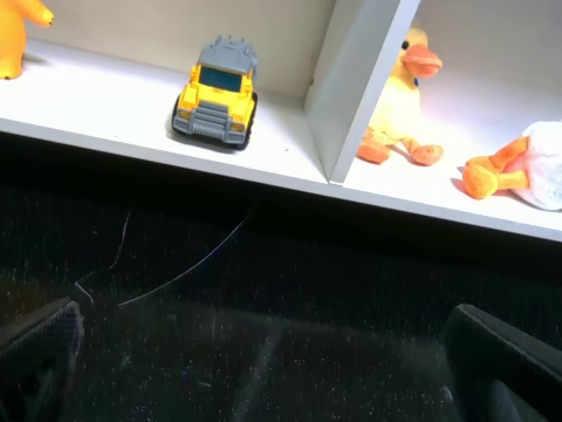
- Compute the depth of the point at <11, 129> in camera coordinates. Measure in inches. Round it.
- Looking through the camera, the point at <11, 129> is about 10 in away.
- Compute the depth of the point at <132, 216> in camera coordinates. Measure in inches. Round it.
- Looking through the camera, the point at <132, 216> is about 14 in away.
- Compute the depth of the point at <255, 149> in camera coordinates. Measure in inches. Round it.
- Looking through the camera, the point at <255, 149> is about 13 in away.
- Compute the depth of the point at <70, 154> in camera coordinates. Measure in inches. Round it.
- Looking through the camera, the point at <70, 154> is about 15 in away.
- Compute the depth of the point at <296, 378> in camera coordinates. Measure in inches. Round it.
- Looking through the camera, the point at <296, 378> is about 10 in away.
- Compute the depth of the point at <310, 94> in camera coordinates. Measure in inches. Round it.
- Looking through the camera, the point at <310, 94> is about 17 in away.
